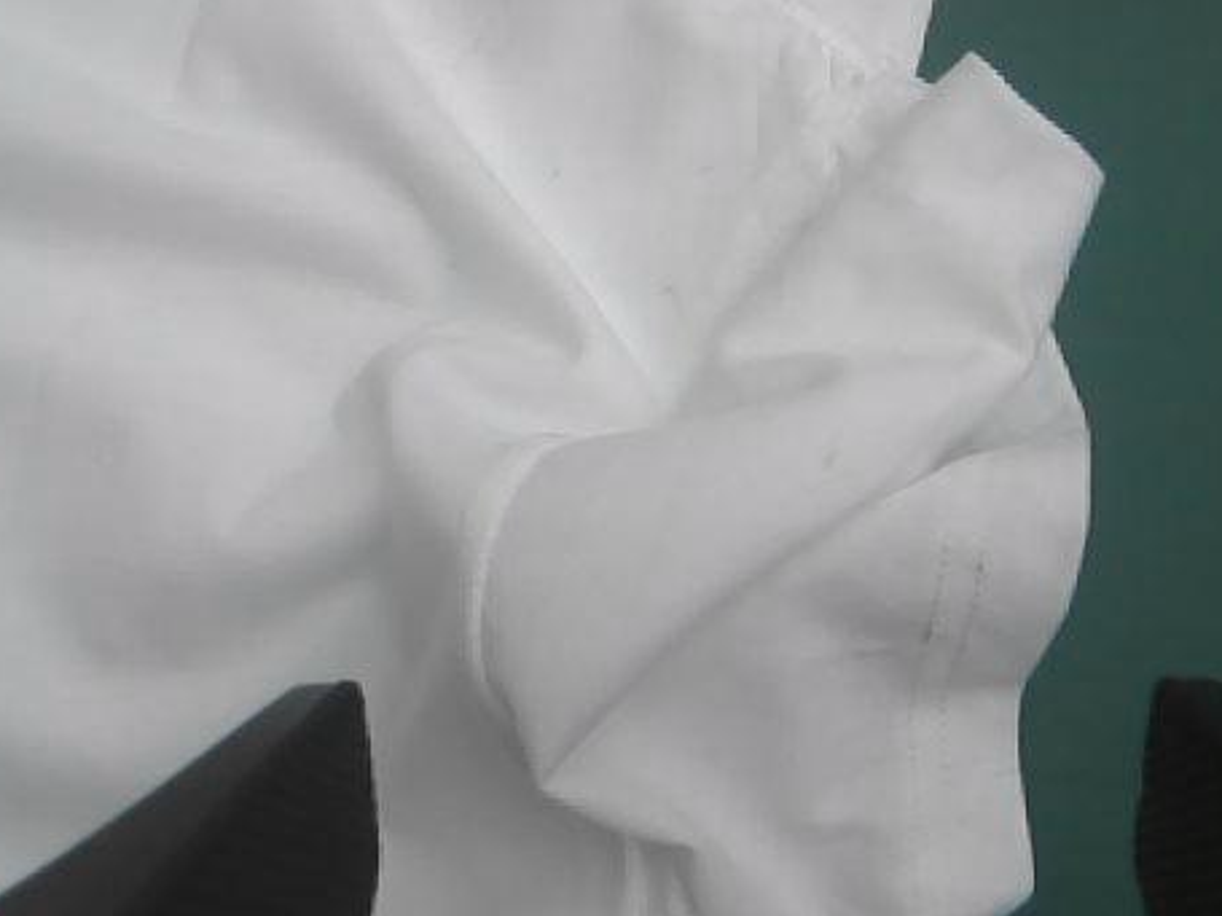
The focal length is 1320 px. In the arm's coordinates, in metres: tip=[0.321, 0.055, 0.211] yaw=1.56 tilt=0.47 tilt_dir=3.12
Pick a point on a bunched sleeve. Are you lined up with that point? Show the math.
Bunched sleeve: at (817, 624)
Going straight down, the gripper lands at: (735, 681)
Offset right in the image ≈ 0.014 m
Offset up in the image ≈ 0.009 m
Image right, in the arm's axes = (cos(yaw), sin(yaw)) = (cos(1.56), sin(1.56)) = (0.011, 1.000)
Image up, in the arm's axes = (-sin(yaw), cos(yaw)) = (-1.000, 0.011)
Move = offset right · image right + offset up · image up = 0.014 · (0.011, 1.000) + 0.009 · (-1.000, 0.011) = (-0.009, 0.014) m
Target = tip + move = (0.321, 0.055) + (-0.009, 0.014) = (0.312, 0.069) m
Length of the move = √((-0.009)² + 0.014²) = 0.017 m
Lined up (within 0.02 m)? 0.017 < 0.02, so yes
